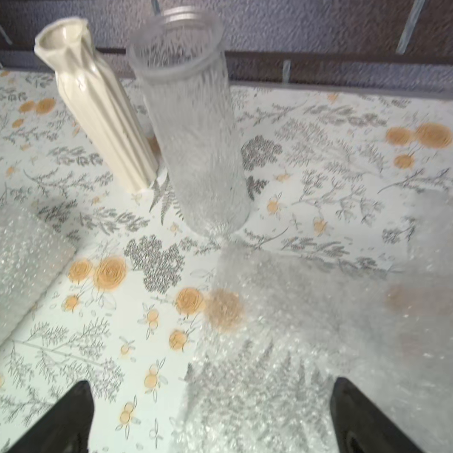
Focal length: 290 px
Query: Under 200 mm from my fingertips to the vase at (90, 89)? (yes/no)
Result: No.
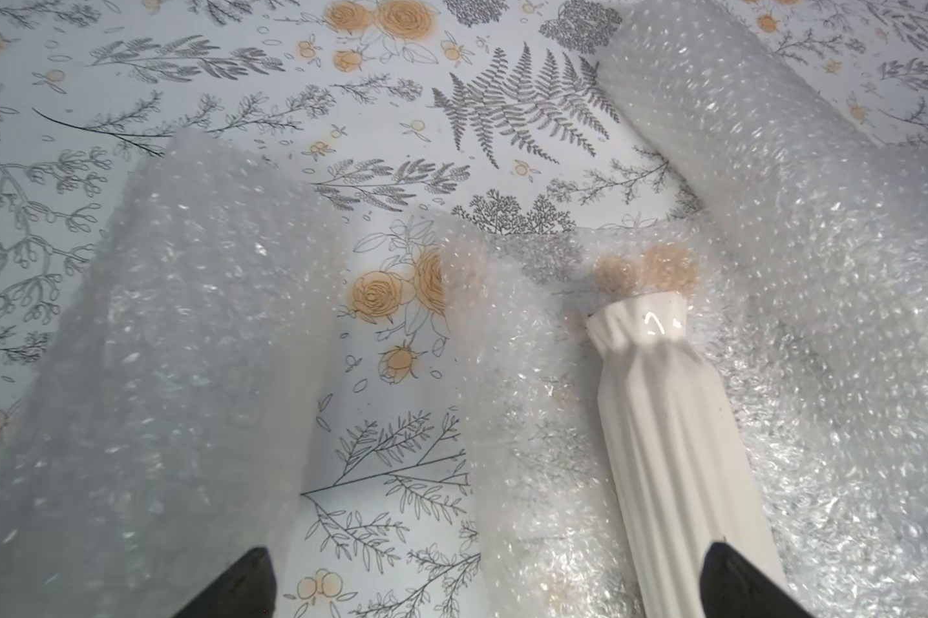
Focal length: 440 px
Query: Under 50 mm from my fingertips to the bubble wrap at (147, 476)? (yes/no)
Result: No.
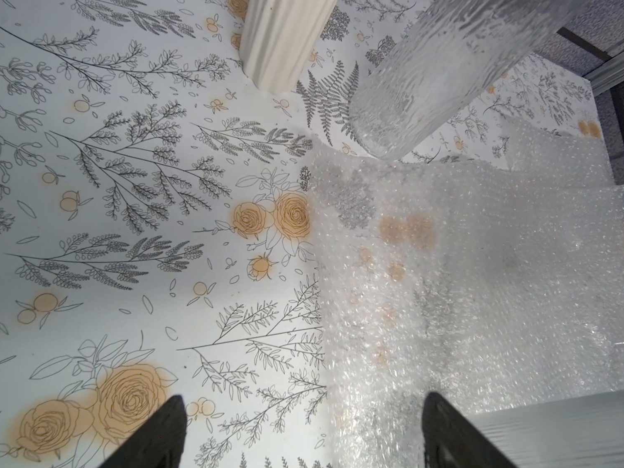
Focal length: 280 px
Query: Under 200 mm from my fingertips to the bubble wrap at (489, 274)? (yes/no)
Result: No.
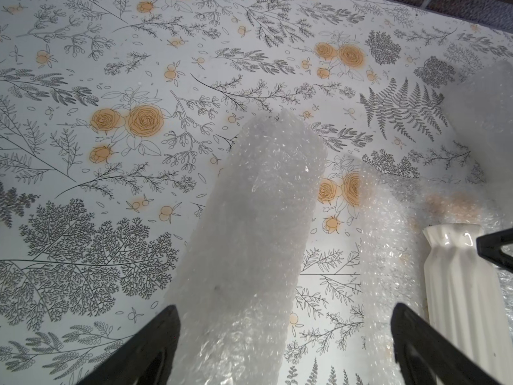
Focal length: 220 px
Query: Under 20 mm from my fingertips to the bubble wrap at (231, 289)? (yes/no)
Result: No.
